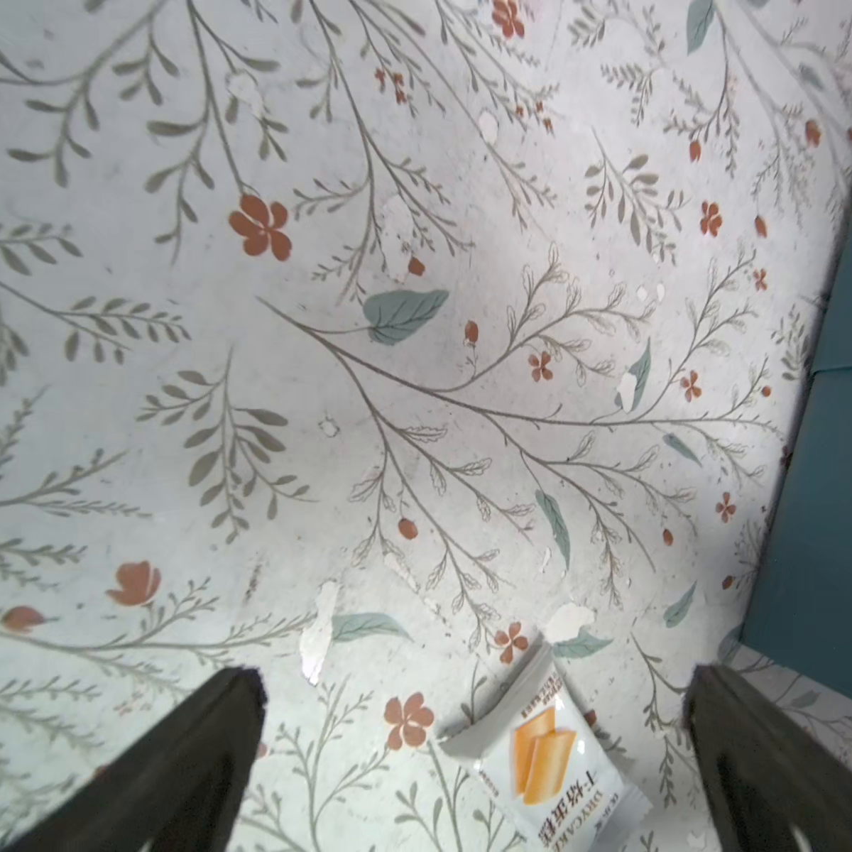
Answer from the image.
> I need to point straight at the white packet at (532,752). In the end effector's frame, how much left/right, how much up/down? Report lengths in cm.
Shift 1.6 cm right and 9.0 cm down.
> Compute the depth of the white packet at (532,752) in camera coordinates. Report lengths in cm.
17.2 cm or so.
